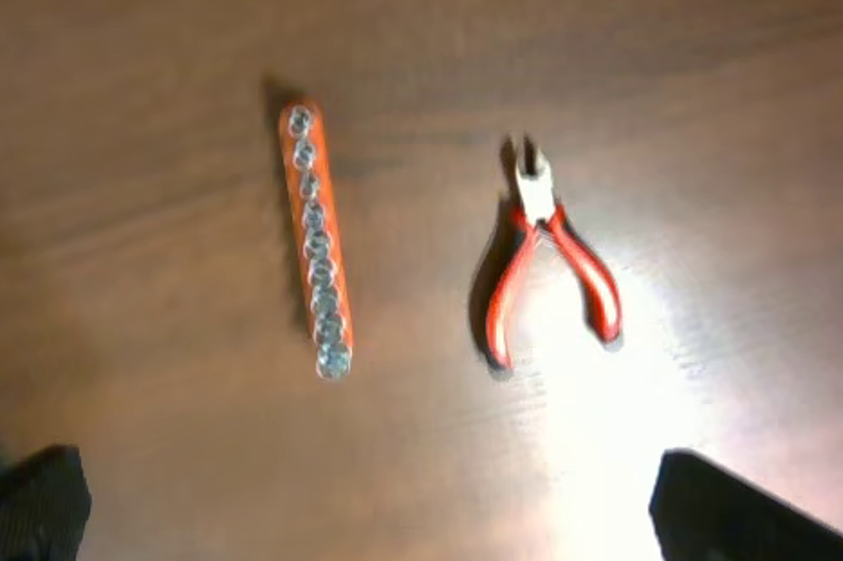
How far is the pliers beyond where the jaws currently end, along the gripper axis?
18.6 centimetres.
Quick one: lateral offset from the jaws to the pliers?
7.9 centimetres right, roughly.
